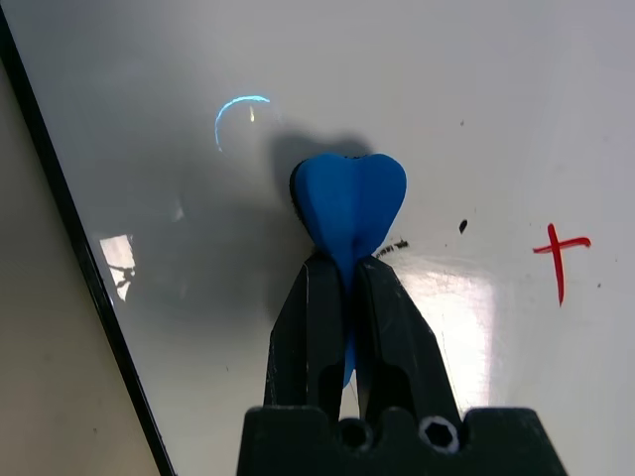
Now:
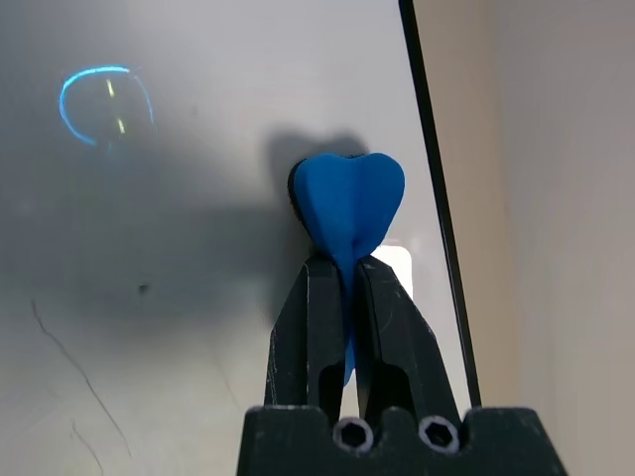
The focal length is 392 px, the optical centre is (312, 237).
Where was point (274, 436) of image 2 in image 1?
on the gripper
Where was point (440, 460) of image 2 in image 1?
on the gripper
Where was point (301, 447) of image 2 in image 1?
on the gripper
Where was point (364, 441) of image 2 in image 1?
on the gripper
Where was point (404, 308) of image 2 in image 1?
on the gripper
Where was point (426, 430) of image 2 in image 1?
on the gripper
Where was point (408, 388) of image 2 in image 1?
on the gripper
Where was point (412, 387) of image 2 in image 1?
on the gripper
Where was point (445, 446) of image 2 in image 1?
on the gripper
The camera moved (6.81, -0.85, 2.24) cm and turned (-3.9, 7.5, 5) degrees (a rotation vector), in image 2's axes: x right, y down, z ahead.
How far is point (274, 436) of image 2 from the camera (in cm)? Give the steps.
Match in image 1: it moves with the camera, so can't triangulate
Depth by eye ~ 5.8 cm
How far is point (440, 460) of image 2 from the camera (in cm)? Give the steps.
Match in image 1: it moves with the camera, so can't triangulate
Depth by eye ~ 5.9 cm
